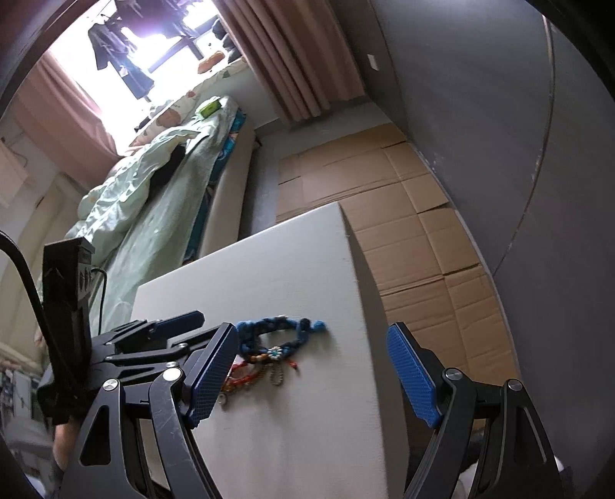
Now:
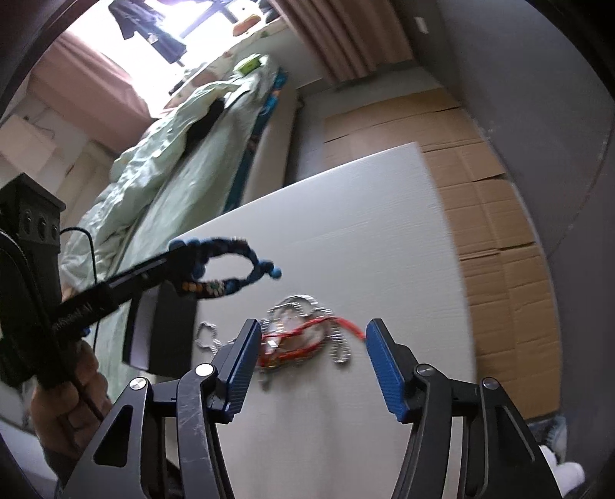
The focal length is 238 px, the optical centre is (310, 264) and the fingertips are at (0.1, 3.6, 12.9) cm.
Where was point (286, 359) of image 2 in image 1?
[238, 385]
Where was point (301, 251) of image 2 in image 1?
[249, 299]
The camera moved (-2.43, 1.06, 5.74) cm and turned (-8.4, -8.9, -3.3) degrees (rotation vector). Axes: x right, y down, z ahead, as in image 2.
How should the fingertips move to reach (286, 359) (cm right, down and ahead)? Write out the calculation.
In image 1: (238, 385)
Lens distortion: too large to triangulate
Estimated depth ≈ 17.8 cm
Right of the camera ≈ -1.9 cm
Down from the camera ≈ 7.6 cm
From the fingertips = (right, down, depth) - fingertips = (-1.9, 7.6, 17.8) - (0.1, 3.6, 12.9) = (-2.0, 4.0, 4.9) cm
Between the fingers? no
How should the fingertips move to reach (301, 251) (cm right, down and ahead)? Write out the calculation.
In image 1: (249, 299)
Lens distortion: too large to triangulate
Estimated depth ≈ 21.8 cm
Right of the camera = (x - centre x) · depth / focal length = (301 - 310) · 21.8 / 238 = -0.8 cm
Down from the camera = (y - centre y) · depth / focal length = (251 - 264) · 21.8 / 238 = -1.2 cm
From the fingertips = (right, down, depth) - fingertips = (-0.8, -1.2, 21.8) - (0.1, 3.6, 12.9) = (-0.9, -4.8, 8.9) cm
Between the fingers? no
